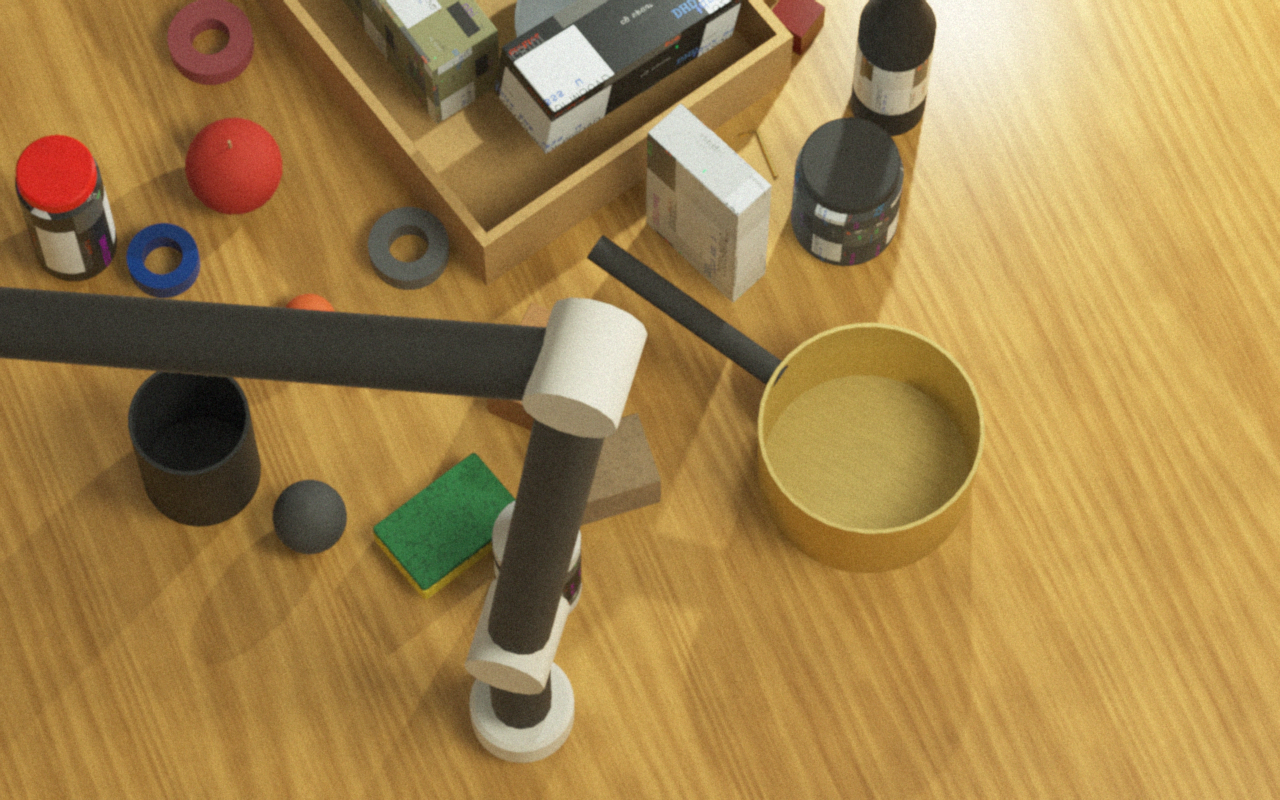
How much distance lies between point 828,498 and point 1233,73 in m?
0.491

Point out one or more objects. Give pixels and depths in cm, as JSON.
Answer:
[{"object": "ball", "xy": [309, 516], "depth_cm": 334.2}, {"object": "box", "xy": [707, 202], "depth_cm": 334.6}]

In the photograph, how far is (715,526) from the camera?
3399 mm

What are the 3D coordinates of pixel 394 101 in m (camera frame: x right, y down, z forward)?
(-0.195, -0.237, 3.529)

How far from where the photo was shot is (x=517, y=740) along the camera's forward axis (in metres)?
3.298

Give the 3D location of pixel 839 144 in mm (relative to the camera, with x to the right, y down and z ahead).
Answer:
(153, -196, 3399)

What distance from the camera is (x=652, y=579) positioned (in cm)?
338.3

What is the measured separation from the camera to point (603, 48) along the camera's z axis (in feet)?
11.166

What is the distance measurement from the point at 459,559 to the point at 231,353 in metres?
0.646

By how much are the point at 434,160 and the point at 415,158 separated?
8.0cm

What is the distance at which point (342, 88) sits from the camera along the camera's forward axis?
137.38 inches

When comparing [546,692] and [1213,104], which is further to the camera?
[1213,104]

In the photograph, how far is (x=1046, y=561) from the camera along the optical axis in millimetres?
3389

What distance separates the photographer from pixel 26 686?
334.9 cm

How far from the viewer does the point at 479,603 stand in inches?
132.88

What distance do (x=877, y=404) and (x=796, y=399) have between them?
63 mm
